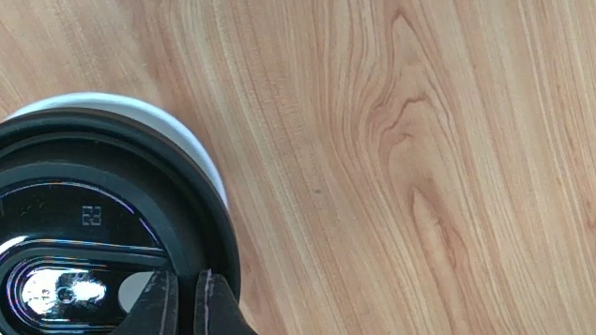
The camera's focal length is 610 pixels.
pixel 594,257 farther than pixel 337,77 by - 0.050 metres
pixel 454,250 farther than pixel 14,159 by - 0.190 metres
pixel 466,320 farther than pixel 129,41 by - 0.064 metres
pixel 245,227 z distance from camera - 0.294 metres
